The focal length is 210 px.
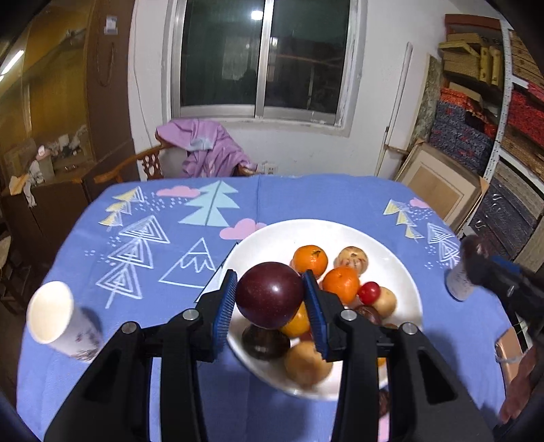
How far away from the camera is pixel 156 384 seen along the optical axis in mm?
144

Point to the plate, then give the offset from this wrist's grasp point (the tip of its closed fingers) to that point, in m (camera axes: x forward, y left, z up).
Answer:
(272, 238), offset (0.167, -0.006, 0.014)

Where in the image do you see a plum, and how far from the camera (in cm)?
(269, 294), 9.9 cm

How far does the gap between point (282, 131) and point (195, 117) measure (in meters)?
0.563

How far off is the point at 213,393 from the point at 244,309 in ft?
0.450

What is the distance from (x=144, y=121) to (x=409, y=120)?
5.740 feet

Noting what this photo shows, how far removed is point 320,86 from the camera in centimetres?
111.4

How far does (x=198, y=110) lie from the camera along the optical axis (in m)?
1.142

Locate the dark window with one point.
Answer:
(265,58)

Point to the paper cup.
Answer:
(61,321)

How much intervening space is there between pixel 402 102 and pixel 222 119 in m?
1.197

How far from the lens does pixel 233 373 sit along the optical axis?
171 mm

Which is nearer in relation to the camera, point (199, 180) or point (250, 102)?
point (199, 180)

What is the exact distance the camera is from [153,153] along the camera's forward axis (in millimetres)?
863

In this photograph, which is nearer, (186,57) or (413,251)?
(413,251)

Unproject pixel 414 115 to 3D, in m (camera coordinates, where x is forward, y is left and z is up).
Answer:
(1.060, -1.033, 0.768)

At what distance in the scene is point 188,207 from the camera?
0.372m

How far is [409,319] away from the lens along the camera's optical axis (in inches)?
7.83

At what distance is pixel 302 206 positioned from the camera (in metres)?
0.402

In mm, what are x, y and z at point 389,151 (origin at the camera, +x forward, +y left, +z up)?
(1260, -872, 526)

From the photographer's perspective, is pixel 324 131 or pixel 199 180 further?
pixel 324 131
